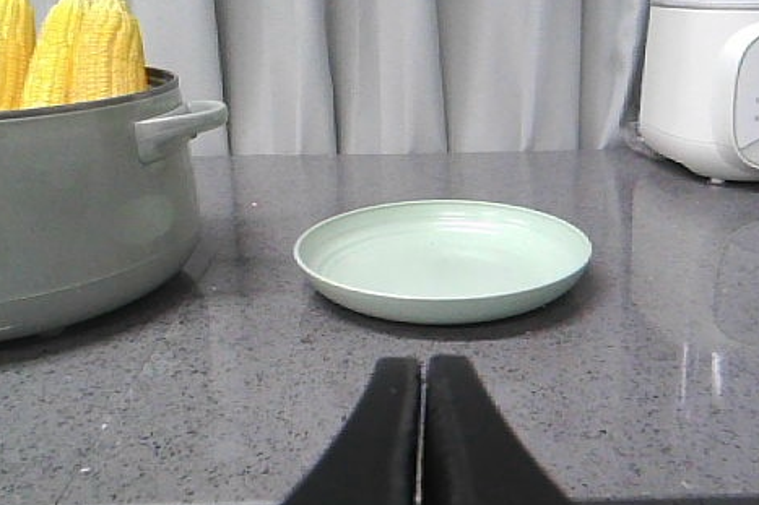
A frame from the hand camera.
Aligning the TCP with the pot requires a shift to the left.
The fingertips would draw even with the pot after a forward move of 0.30 meters.
